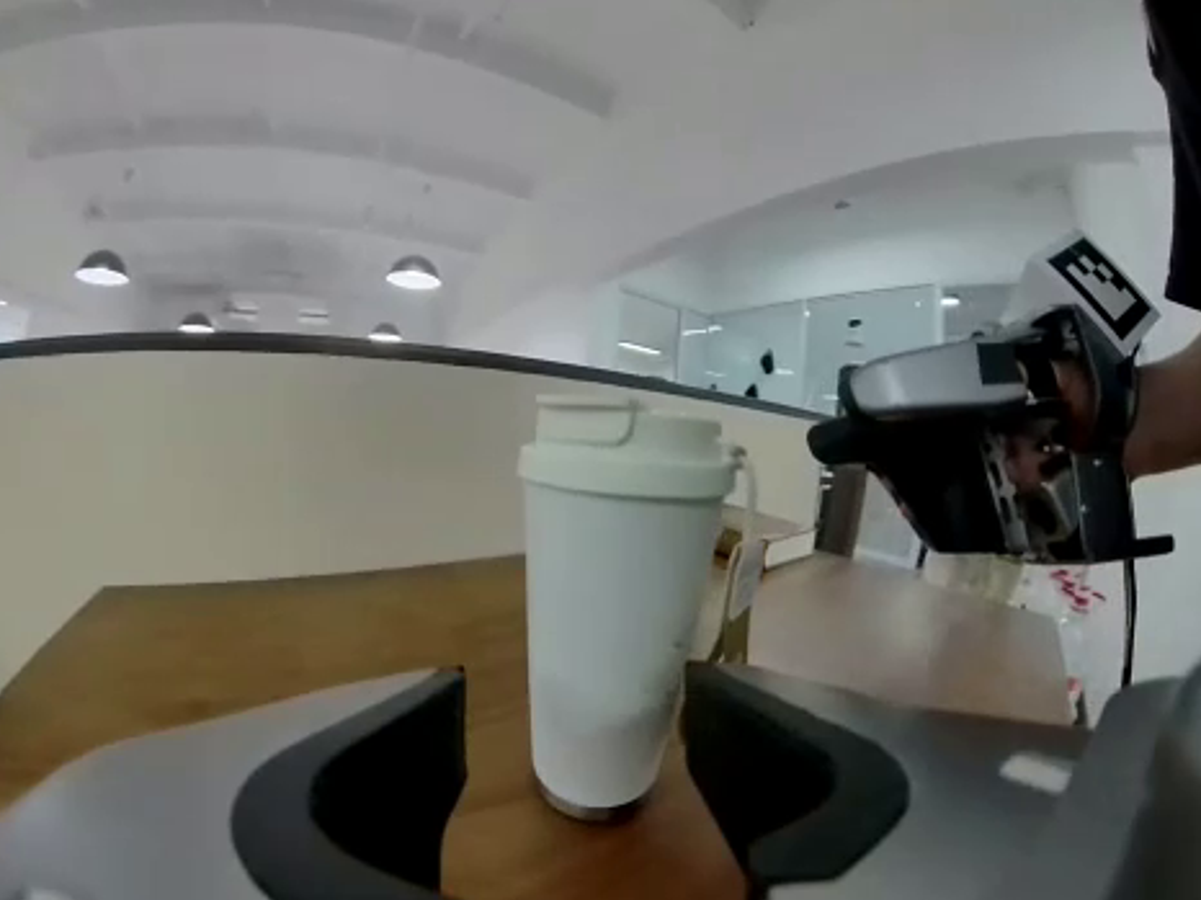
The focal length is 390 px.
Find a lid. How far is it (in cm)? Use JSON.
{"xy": [594, 444], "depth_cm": 12.6}
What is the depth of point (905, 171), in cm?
118.7
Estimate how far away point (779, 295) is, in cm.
369.0
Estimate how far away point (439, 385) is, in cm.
46.0
